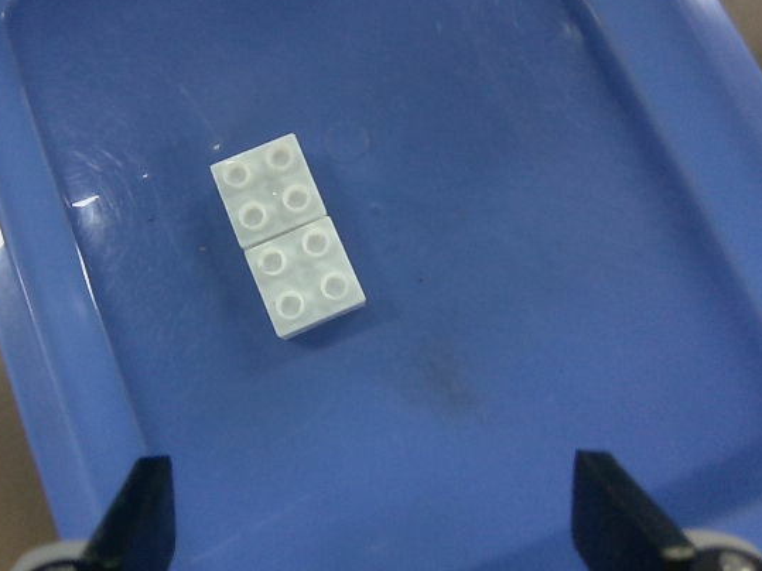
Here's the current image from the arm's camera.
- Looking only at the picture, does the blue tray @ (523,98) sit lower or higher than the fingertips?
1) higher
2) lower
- 1
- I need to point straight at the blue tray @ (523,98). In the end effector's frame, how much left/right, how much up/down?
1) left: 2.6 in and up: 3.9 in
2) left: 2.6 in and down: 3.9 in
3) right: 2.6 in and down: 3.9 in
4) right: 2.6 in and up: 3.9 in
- 4
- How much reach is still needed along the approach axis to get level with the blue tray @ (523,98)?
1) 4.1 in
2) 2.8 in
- 1
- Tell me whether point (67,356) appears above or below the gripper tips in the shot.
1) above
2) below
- 1
